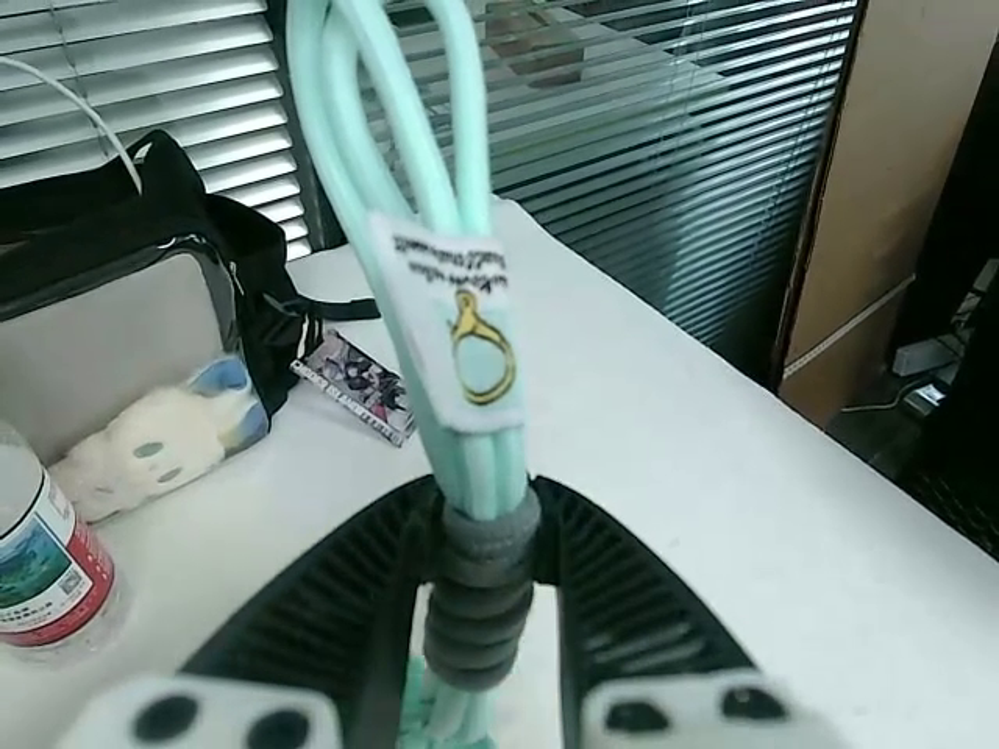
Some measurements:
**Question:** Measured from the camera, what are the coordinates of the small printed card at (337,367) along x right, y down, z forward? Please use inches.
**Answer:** (-5.1, -0.2, 20.4)

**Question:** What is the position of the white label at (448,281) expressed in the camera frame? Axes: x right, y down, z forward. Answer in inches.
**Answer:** (-0.4, -0.6, 4.3)

